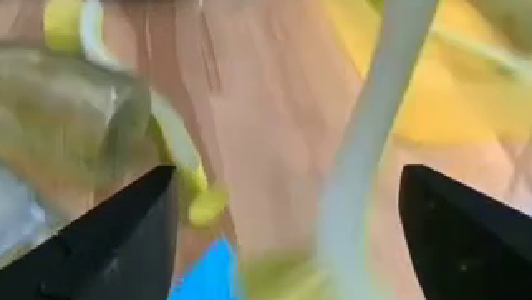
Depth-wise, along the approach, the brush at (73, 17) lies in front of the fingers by 35.0 centimeters.
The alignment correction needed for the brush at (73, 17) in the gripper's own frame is 15.7 centimeters left and 4.4 centimeters down.
